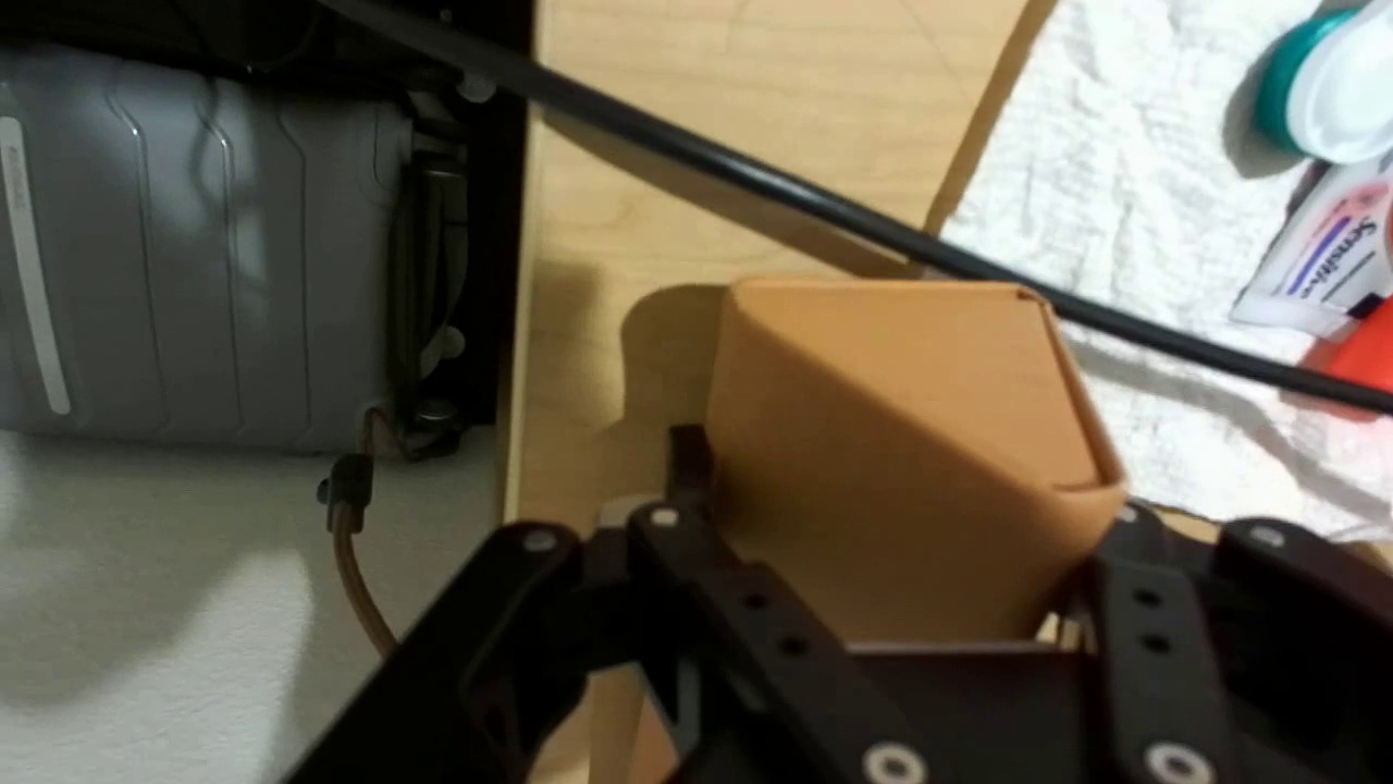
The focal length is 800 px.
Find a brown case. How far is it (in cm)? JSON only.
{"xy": [910, 429], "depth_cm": 12.0}
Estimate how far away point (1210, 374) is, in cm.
20.6
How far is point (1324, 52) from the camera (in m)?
0.159
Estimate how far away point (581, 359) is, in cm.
16.9
